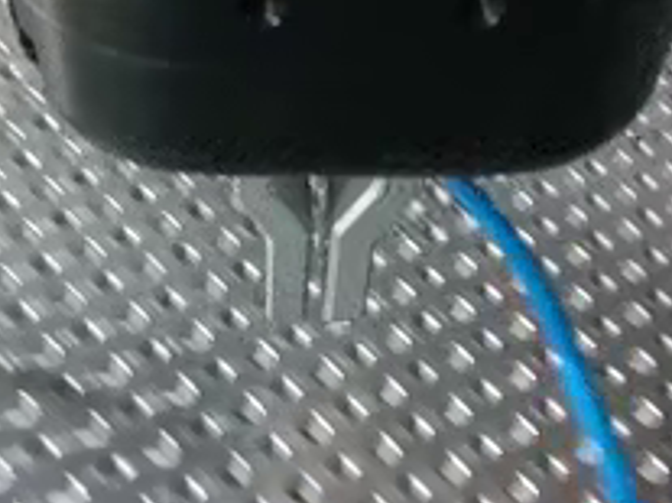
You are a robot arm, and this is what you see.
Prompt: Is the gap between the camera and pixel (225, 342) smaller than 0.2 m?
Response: no

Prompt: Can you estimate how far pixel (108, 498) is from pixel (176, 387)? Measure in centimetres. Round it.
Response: around 4 cm

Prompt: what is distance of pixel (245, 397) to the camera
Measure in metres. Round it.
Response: around 0.29 m

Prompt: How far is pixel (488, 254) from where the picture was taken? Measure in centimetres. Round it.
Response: around 35 cm

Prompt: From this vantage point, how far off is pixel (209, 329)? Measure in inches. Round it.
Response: around 12 in

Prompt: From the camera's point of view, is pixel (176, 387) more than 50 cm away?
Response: no

